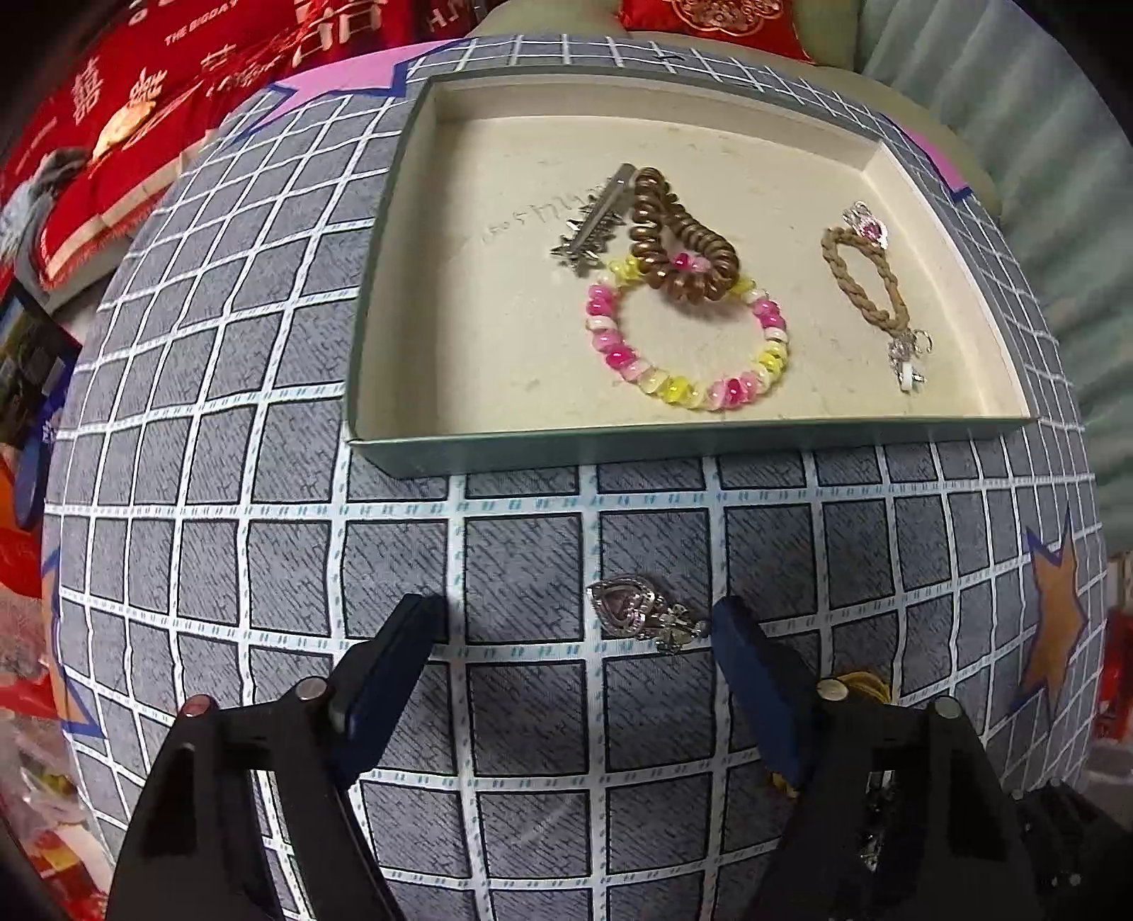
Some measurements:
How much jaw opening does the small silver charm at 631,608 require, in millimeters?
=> 16 mm
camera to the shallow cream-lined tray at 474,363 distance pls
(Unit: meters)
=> 0.135 m
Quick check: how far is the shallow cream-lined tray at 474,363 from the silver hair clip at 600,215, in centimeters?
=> 7.7 cm
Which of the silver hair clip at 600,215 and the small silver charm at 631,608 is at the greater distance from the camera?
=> the silver hair clip
